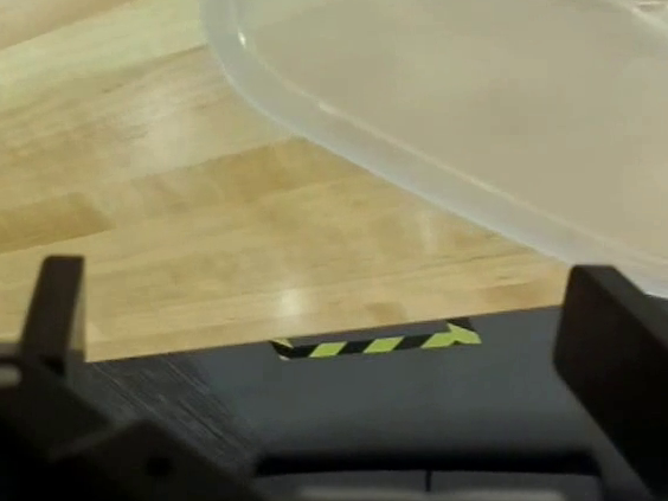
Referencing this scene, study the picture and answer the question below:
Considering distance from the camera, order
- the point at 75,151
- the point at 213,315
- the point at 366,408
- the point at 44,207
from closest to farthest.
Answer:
the point at 75,151
the point at 44,207
the point at 213,315
the point at 366,408

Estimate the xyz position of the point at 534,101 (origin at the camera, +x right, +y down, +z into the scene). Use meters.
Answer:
(0.070, -0.054, 0.328)

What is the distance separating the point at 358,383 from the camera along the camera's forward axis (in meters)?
2.00

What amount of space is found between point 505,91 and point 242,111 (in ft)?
0.32

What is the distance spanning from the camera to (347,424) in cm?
214.9

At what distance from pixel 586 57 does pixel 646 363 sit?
19.0cm

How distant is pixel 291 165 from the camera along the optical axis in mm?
359

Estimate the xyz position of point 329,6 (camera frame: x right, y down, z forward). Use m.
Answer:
(-0.002, -0.084, 0.301)

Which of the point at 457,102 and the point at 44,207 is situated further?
the point at 44,207

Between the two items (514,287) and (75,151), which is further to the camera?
(514,287)

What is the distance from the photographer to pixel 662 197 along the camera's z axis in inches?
14.13

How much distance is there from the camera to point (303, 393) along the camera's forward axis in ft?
6.76

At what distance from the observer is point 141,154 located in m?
0.36

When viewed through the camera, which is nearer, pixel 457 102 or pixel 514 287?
pixel 457 102

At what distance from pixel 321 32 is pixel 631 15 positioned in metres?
0.10

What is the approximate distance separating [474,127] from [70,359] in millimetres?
241

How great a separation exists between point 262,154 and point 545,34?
11.5 centimetres

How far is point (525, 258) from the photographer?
1.284 feet

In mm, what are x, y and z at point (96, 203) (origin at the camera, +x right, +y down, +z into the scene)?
(-108, -21, 386)

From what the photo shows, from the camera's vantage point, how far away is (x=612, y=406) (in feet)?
0.51

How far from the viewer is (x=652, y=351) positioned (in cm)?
14.4

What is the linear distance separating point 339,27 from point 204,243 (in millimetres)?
136

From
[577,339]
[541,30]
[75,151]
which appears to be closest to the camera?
[577,339]
